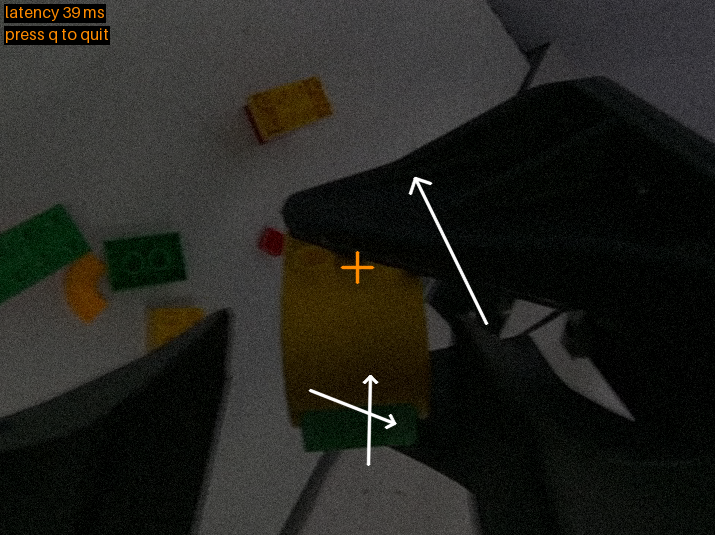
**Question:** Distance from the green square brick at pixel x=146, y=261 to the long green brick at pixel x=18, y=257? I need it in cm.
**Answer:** ~7.1 centimeters

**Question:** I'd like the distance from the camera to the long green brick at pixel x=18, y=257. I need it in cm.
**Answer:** ~30.6 centimeters

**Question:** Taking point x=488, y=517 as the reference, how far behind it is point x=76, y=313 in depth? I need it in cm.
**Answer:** ~23.8 centimeters

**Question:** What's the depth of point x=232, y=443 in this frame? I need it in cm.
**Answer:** ~39.8 centimeters

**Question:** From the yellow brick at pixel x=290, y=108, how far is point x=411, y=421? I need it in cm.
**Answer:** ~31.1 centimeters

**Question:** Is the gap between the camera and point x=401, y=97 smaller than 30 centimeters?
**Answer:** no

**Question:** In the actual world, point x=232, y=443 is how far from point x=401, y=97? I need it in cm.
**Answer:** ~33.4 centimeters

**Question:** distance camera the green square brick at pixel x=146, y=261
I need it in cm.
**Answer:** ~35.6 centimeters

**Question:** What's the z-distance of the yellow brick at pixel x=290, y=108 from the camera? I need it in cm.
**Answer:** ~40.9 centimeters

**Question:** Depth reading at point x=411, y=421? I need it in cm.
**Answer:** ~14.5 centimeters

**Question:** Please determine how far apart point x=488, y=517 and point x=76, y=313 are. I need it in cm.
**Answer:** ~30.5 centimeters

